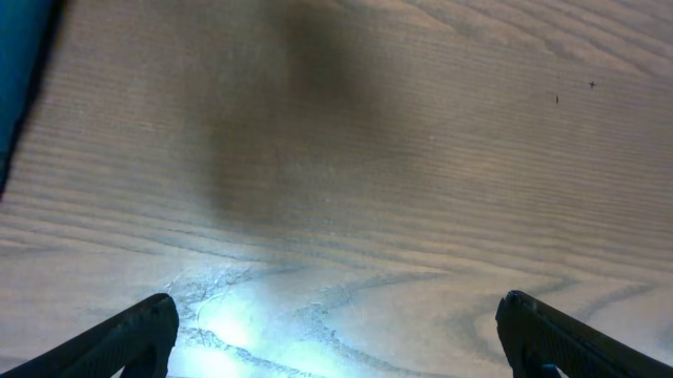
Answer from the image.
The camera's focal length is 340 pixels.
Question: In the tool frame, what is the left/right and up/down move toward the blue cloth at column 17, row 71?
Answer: It's 0.172 metres to the left and 0.049 metres up.

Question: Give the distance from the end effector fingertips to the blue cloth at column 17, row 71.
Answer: 0.215 metres from the fingertips.

